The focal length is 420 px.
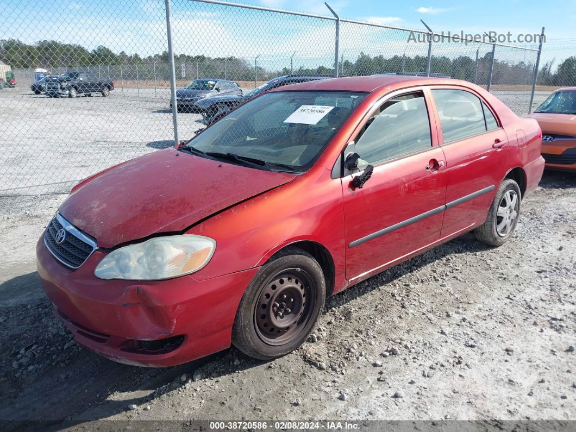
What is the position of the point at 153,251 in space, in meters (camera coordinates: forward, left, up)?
(2.24, 0.71, -0.19)

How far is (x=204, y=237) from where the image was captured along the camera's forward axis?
2301 millimetres

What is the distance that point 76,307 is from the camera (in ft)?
7.64

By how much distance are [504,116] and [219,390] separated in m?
3.80

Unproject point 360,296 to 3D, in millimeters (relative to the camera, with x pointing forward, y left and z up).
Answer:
(3553, -607, -677)

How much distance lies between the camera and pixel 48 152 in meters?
9.79

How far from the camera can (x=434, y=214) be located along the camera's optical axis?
3.50 meters

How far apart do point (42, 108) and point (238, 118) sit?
17.9 m

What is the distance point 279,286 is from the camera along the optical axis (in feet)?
8.54

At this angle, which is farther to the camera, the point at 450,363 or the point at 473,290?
the point at 473,290

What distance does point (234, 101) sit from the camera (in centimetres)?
1217

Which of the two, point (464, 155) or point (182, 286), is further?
point (464, 155)

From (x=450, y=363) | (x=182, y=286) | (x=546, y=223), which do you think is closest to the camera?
(x=182, y=286)

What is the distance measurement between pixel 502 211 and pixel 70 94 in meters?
19.4

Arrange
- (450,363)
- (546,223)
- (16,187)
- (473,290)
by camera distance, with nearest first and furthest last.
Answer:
1. (450,363)
2. (473,290)
3. (546,223)
4. (16,187)

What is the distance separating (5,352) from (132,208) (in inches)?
52.8

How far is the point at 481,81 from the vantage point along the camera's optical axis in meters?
13.6

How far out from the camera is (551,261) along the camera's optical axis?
4.20 metres

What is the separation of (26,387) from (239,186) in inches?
68.6

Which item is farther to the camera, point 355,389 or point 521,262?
point 521,262

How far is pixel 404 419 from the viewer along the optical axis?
2.27 m

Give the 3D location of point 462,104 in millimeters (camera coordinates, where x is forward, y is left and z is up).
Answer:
(3959, -1623, 1039)

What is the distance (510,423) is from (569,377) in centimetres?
64
